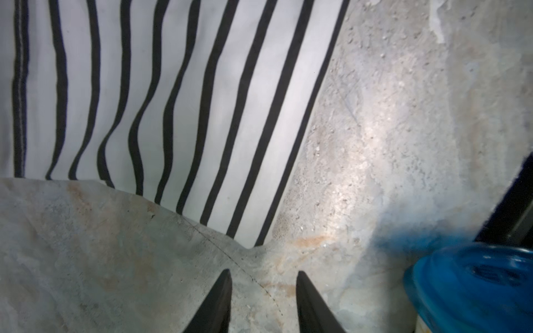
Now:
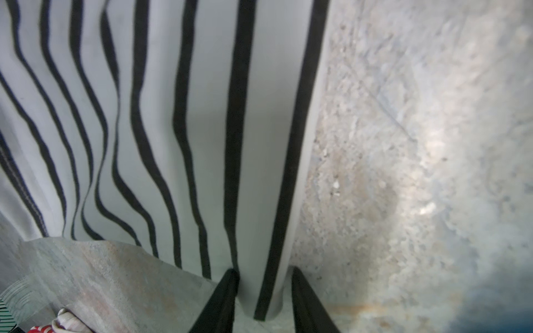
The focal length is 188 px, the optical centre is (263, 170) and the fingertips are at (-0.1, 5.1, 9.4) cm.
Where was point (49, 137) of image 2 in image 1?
[75, 73]
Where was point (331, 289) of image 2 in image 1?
[304, 225]
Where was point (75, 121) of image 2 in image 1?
[121, 65]
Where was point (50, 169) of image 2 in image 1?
[59, 104]
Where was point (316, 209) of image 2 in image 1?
[303, 164]
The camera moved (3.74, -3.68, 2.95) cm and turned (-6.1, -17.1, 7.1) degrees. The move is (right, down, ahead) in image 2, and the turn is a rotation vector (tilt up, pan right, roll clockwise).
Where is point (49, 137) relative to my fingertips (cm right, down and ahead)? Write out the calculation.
Match in image 1: (75, 73)
Lens distortion: small
Corrected for the turn = (75, 73) rotated by (6.1, 17.1, -7.1) degrees = (149, 88)
Shift in x = 149 - 49 = 100 px
Pixels from centre = 149 - 263 = -114 px
Depth = (focal length · move right - pixels from centre · move ahead) / shift = (188 · 3.74 - (-114) · 2.95) / 100 = (703.12 - (-336.3)) / 100 = 1039.42 / 100 = 10.4 cm
Right of the camera = (x - centre x) · depth / focal length = (49 - 263) · 10.4 / 188 = -11.8 cm
Down from the camera = (y - centre y) · depth / focal length = (137 - 170) · 10.4 / 188 = -1.8 cm
Offset = (right, down, depth) - fingertips = (-11.8, -1.8, 10.4) - (-0.1, 5.1, 9.4) = (-11.7, -6.9, 1.0) cm
If I closed now, would that point be between the fingertips? no
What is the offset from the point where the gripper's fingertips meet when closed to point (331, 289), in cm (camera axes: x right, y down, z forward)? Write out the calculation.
Match in image 1: (304, 225)
Lens distortion: small
Corrected for the turn = (304, 225) rotated by (6.1, 17.1, -7.1) degrees = (373, 200)
Shift in y = 200 - 289 = -89 px
Pixels from centre = 200 - 170 = 30 px
Depth = (focal length · move down - pixels from centre · move ahead) / shift = (188 · (-3.68) - 30 · 2.95) / (-89) = (-691.84 - 88.5) / (-89) = -780.34 / (-89) = 8.8 cm
Right of the camera ≈ 3.2 cm
Down from the camera ≈ 5.2 cm
Offset = (right, down, depth) - fingertips = (3.2, 5.2, 8.8) - (-0.1, 5.1, 9.4) = (3.3, 0.1, -0.6) cm
If I closed now, would that point be between the fingertips? maybe
